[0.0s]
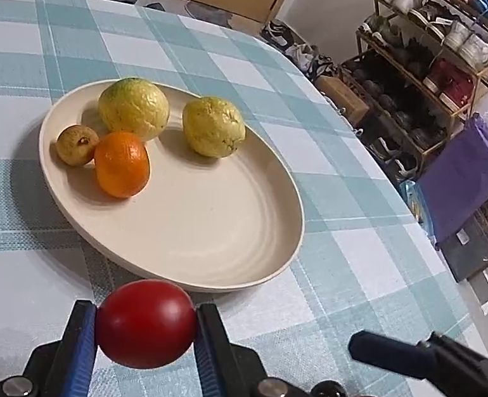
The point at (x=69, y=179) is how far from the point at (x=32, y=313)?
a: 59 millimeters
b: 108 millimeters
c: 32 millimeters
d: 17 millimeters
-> b: 108 millimeters
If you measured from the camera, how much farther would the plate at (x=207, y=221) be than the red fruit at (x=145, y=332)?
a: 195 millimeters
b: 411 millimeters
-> a: 195 millimeters
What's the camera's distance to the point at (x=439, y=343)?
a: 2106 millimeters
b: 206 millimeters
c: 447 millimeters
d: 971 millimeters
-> b: 206 millimeters
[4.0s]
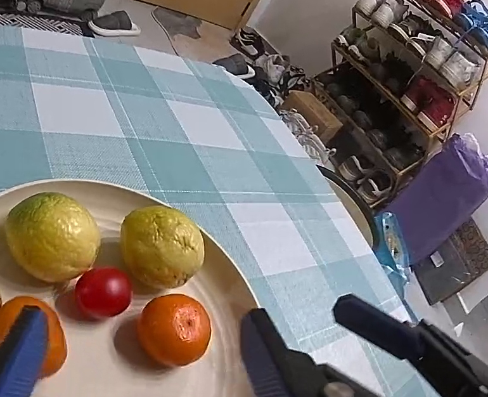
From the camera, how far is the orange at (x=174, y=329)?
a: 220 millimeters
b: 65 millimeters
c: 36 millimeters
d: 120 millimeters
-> a: 220 millimeters
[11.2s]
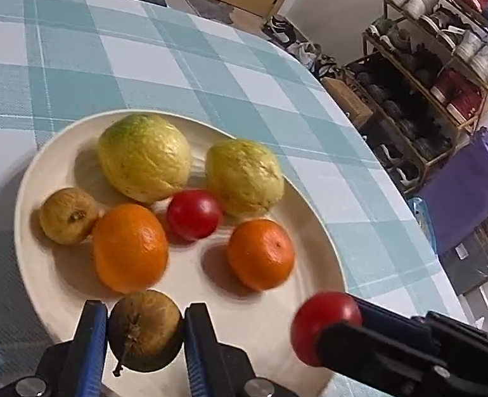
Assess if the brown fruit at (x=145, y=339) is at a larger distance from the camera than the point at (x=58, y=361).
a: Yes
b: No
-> a: Yes
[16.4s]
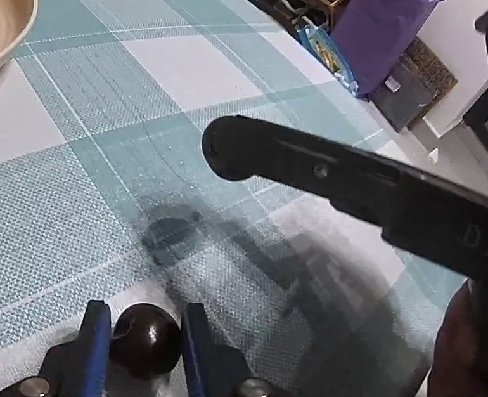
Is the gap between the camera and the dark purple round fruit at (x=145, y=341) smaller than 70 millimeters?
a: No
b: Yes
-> a: No
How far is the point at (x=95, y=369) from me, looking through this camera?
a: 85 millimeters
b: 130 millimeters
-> a: 85 millimeters
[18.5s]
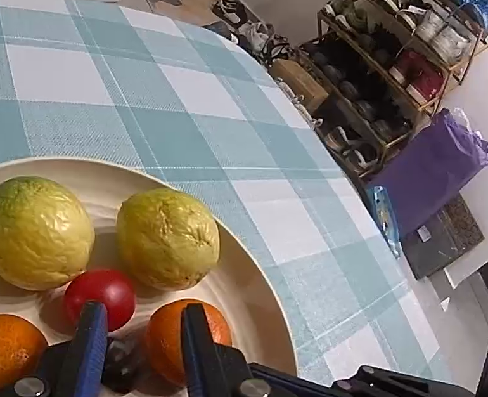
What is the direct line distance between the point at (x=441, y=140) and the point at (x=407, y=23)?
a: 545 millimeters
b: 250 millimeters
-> a: 545 millimeters
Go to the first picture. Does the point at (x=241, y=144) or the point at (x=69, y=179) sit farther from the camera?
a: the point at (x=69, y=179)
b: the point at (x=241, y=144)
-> b: the point at (x=241, y=144)
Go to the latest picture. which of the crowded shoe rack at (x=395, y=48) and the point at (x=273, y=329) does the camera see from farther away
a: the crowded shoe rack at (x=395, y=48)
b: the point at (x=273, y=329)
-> a: the crowded shoe rack at (x=395, y=48)
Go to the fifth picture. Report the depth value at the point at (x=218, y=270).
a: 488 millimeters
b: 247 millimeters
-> b: 247 millimeters
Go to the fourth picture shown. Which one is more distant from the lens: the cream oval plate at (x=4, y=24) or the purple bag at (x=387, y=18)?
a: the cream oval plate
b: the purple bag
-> b: the purple bag
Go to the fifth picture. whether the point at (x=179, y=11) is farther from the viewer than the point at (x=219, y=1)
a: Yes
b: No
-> b: No
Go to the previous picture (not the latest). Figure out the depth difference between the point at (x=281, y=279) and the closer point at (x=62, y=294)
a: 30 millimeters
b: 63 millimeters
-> b: 63 millimeters
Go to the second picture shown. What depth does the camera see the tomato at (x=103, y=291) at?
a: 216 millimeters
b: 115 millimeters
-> a: 216 millimeters
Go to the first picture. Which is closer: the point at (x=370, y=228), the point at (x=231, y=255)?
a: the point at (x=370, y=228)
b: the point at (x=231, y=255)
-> b: the point at (x=231, y=255)
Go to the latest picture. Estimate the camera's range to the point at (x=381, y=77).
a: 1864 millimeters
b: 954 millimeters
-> a: 1864 millimeters
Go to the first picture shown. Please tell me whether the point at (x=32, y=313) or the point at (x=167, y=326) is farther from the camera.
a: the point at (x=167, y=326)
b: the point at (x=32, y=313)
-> b: the point at (x=32, y=313)
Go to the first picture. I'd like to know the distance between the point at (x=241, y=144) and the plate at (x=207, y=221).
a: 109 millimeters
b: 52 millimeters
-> a: 109 millimeters
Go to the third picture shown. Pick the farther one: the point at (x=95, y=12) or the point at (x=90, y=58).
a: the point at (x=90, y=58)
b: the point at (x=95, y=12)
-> b: the point at (x=95, y=12)
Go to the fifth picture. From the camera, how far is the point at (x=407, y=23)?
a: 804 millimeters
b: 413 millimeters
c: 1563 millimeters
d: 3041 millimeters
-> c: 1563 millimeters
